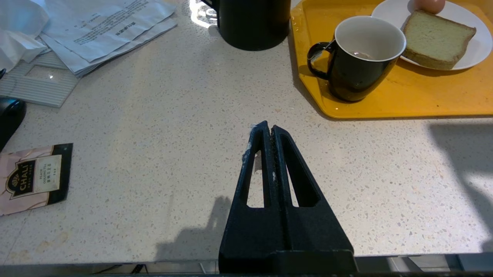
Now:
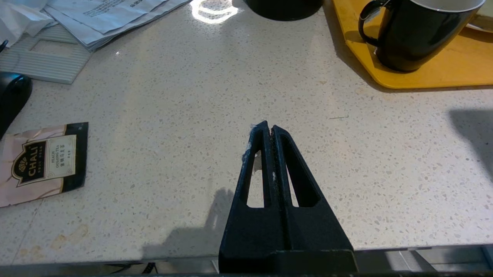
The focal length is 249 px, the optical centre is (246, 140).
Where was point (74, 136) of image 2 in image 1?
[59, 156]
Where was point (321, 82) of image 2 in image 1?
[276, 110]
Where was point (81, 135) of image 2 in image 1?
[66, 155]
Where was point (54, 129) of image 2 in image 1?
[43, 149]
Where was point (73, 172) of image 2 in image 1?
[57, 187]
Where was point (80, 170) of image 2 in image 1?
[63, 186]
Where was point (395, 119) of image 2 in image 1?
[335, 145]
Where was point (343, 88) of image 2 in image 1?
[294, 116]
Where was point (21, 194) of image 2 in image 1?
[13, 205]
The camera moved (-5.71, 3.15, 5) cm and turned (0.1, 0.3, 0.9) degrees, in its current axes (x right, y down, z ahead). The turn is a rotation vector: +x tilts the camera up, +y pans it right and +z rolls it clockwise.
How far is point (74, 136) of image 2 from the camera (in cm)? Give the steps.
Same point in image 1: (59, 156)
Lens distortion: small
Corrected for the turn = (59, 156) rotated by (-0.1, -0.3, -0.9) degrees = (57, 159)
Shift in y = 159 - 136 = 23 px
Pixels from centre = 159 - 140 = 19 px
Depth = (focal length * move down - pixels from centre * move ahead) / shift = (249 * 3.15 - 19 * 5) / 23 = (784.35 - 95) / 23 = 689.35 / 23 = 30.0 cm
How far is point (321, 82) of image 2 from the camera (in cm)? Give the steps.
Same point in image 1: (276, 110)
Lens distortion: small
Corrected for the turn = (276, 110) rotated by (-0.1, -0.3, -0.9) degrees = (274, 110)
Shift in x = 274 - 321 = -47 px
Pixels from centre = 274 - 246 = 28 px
Depth = (focal length * move right - pixels from centre * move ahead) / shift = (249 * (-5.71) - 28 * 5) / (-47) = (-1421.79 - 140) / (-47) = -1561.79 / (-47) = 33.2 cm
